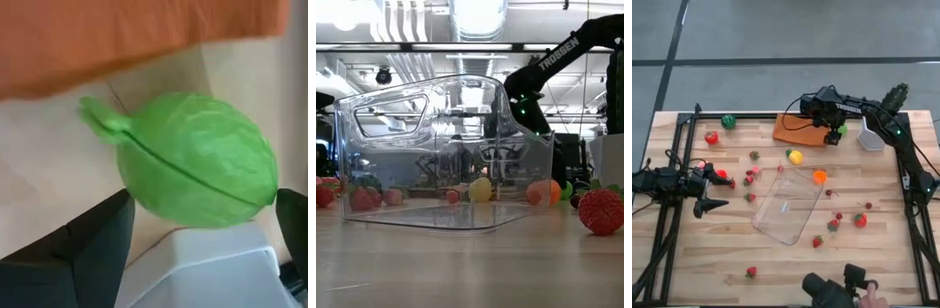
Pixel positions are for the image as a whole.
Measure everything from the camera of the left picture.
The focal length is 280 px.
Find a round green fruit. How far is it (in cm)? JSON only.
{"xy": [197, 162], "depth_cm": 8.8}
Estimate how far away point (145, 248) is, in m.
0.189
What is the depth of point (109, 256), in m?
0.078
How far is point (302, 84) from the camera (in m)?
0.130
